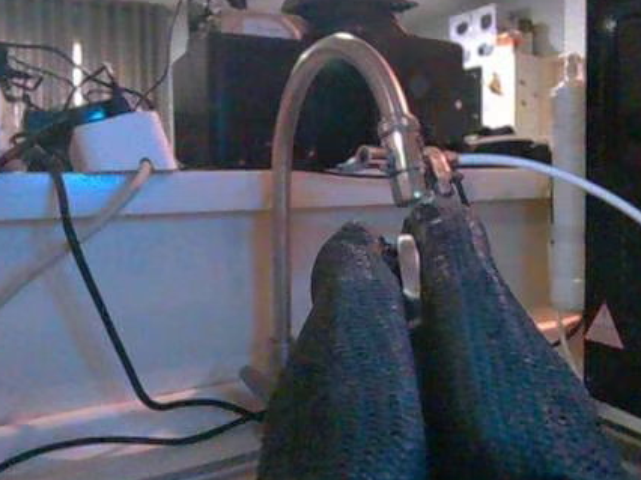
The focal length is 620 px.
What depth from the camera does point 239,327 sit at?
1.843 ft

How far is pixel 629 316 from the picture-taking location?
55.8 centimetres

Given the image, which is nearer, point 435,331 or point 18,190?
point 435,331

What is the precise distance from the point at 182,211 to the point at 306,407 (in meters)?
0.462

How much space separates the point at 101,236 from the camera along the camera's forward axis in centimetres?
49.3

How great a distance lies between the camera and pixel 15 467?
1.597ft

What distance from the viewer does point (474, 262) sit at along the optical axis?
0.080 meters

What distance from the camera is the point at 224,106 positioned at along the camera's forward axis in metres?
0.623

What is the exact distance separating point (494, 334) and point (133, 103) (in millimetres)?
462

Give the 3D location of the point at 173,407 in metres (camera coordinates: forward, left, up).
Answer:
(0.508, 0.119, -0.136)

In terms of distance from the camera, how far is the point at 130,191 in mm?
450

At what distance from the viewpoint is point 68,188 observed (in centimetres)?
45.5

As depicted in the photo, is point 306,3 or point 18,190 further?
point 306,3

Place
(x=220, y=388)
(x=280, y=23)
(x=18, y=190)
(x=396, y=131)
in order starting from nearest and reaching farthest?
1. (x=396, y=131)
2. (x=18, y=190)
3. (x=220, y=388)
4. (x=280, y=23)

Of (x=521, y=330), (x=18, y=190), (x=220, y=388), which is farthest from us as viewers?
(x=220, y=388)

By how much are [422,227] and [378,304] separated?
2.2cm

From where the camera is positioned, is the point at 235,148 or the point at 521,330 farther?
the point at 235,148

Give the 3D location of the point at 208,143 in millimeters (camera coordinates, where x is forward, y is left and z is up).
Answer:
(634, 117, 101)

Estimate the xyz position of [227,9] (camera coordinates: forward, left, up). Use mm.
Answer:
(621, 96, 239)

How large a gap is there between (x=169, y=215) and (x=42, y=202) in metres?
0.100

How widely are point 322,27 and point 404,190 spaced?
415 millimetres

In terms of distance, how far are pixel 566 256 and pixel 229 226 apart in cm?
33.7

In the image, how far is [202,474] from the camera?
48.9 centimetres
